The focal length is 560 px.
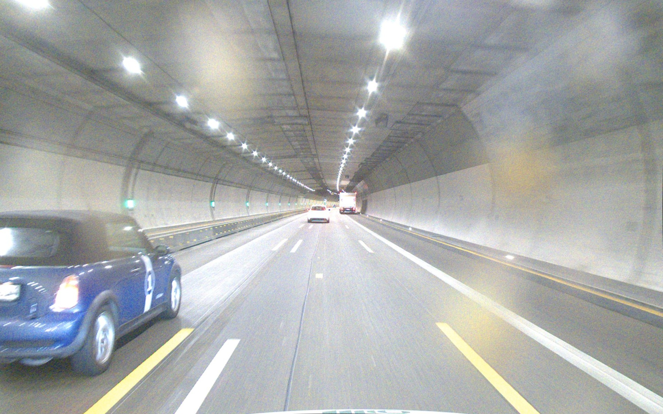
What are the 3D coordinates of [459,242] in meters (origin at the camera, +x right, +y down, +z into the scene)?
(4.95, 1.48, 22.47)

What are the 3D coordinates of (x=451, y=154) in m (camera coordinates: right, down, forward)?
(5.27, -2.15, 25.57)

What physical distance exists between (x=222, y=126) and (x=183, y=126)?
2006mm

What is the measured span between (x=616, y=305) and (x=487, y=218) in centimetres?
1261

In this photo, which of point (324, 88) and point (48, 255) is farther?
point (324, 88)

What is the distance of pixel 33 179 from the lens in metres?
18.3

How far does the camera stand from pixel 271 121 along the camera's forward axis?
2698cm

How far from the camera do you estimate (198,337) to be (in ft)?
21.0

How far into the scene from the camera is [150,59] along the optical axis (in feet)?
47.9

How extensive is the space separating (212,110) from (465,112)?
10030mm

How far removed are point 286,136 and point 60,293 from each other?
1111 inches

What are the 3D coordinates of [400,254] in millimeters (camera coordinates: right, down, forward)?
(2026, 1529, 17727)

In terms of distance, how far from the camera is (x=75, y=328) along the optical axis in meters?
4.43

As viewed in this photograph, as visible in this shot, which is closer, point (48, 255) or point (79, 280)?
point (48, 255)

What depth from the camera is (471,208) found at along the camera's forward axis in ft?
77.9

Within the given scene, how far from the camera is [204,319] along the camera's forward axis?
740 centimetres

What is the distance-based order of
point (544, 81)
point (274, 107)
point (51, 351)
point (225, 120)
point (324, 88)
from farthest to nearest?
point (225, 120) > point (274, 107) > point (324, 88) > point (544, 81) > point (51, 351)

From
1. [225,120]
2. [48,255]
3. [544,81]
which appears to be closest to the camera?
[48,255]

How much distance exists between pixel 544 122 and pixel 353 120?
39.1ft

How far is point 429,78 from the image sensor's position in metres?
16.7

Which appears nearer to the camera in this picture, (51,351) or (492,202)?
(51,351)

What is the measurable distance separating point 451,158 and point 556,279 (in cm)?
1463

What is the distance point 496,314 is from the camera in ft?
26.2
